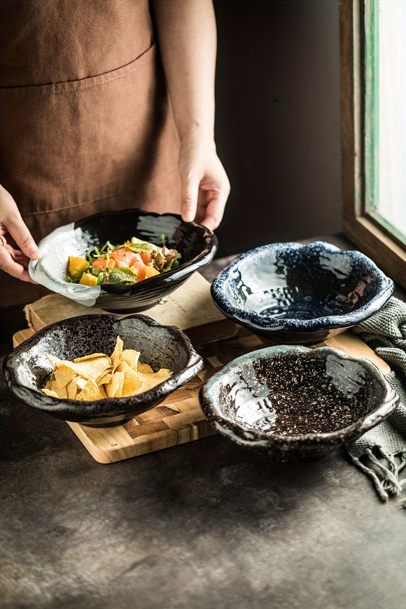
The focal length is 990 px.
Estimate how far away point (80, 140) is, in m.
1.35
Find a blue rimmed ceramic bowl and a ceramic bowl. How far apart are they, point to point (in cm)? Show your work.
Blue rimmed ceramic bowl: at (296, 401), depth ≈ 104.7 cm
Ceramic bowl: at (103, 341), depth ≈ 110.5 cm
Offset across the image ≈ 22.0 cm
Depth offset = 110.5 − 104.7 = 5.8 cm
Distance = √(offset across the image² + depth offset²) = √(22.0² + 5.8²) = 22.8 cm
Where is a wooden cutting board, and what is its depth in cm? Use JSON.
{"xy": [183, 401], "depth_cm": 108.0}
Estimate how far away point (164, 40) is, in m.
1.39
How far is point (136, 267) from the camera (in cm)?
123.7
